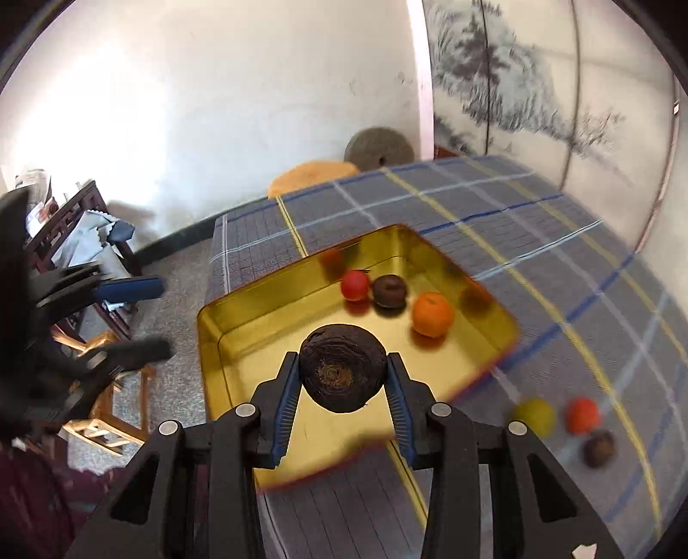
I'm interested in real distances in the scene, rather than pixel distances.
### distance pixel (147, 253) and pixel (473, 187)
202.9cm or so.

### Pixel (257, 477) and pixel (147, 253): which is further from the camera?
My answer is pixel (147, 253).

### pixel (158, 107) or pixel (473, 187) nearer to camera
Pixel (473, 187), I think.

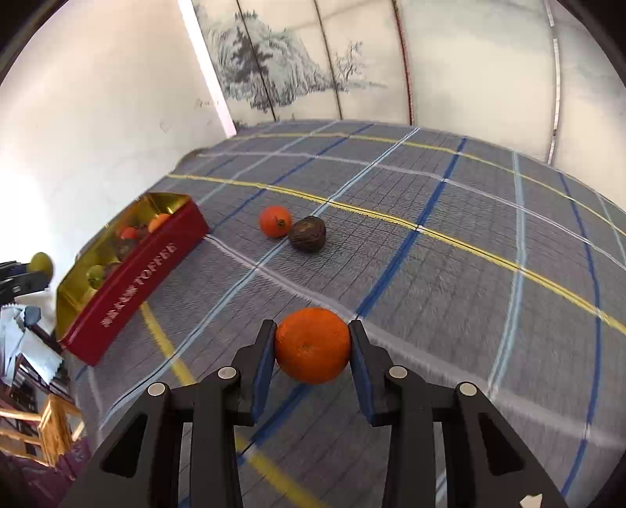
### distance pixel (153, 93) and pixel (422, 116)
168.6cm or so.

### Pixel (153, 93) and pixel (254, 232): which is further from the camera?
My answer is pixel (153, 93).

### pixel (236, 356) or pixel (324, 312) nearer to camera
Pixel (236, 356), I think.

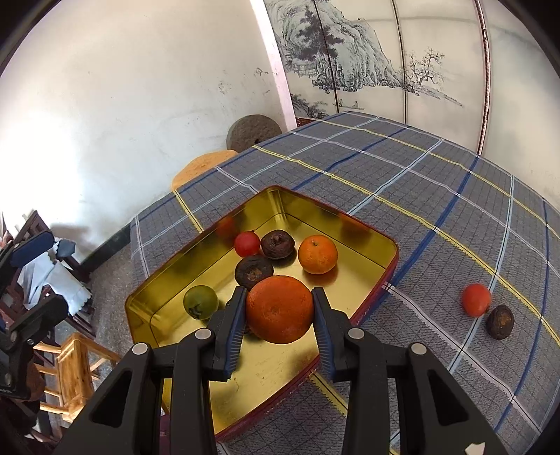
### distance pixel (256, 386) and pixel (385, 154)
42.1cm or so.

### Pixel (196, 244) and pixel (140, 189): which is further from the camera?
My answer is pixel (140, 189).

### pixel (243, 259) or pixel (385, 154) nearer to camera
Pixel (243, 259), I think.

